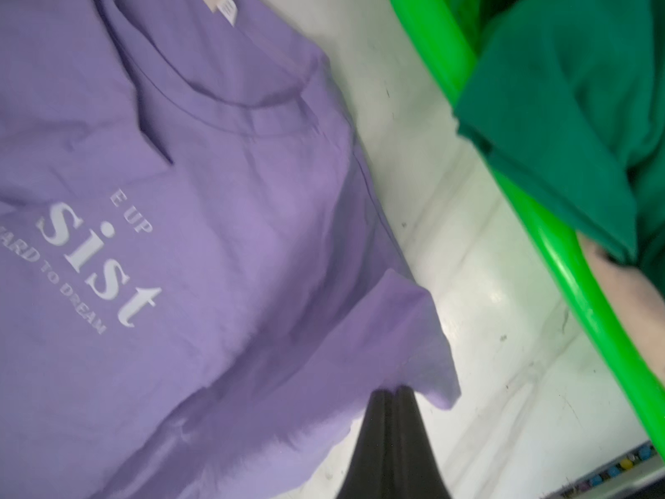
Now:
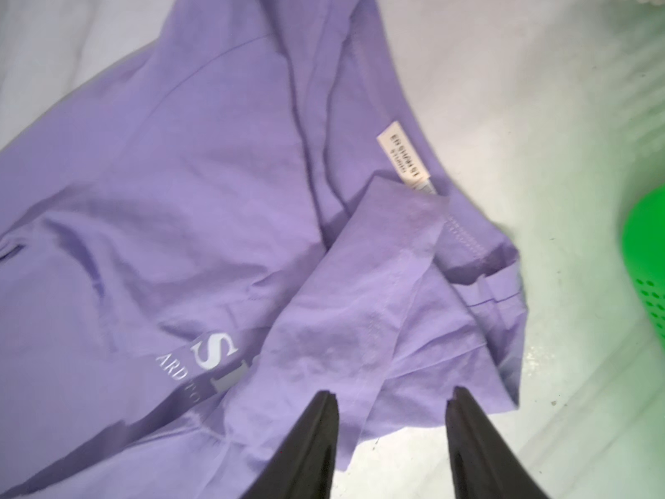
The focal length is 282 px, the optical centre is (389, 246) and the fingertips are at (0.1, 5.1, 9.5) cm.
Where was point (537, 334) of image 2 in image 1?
[376, 156]
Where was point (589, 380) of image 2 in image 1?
[435, 194]
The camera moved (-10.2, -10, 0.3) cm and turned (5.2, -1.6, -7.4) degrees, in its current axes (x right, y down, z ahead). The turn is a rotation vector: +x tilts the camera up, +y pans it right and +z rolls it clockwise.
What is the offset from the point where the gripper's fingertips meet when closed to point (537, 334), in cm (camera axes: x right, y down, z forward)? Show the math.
In image 1: (376, 156)
Lens distortion: small, but non-square pixels can throw off triangulation
Depth ≈ 20.0 cm
Right of the camera ≈ 10.5 cm
Down from the camera ≈ 5.8 cm
Offset = (right, down, depth) - fingertips = (10.5, 5.8, 20.0) - (0.1, 5.1, 9.5) = (10.4, 0.7, 10.5) cm
If I closed now, would that point be between the fingertips? no
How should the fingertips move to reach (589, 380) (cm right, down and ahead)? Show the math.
In image 1: (435, 194)
Lens distortion: small, but non-square pixels can throw off triangulation
Depth ≈ 20.1 cm
Right of the camera ≈ 14.3 cm
Down from the camera ≈ 8.9 cm
Offset = (right, down, depth) - fingertips = (14.3, 8.9, 20.1) - (0.1, 5.1, 9.5) = (14.2, 3.8, 10.6) cm
If I closed now, would that point be between the fingertips? no
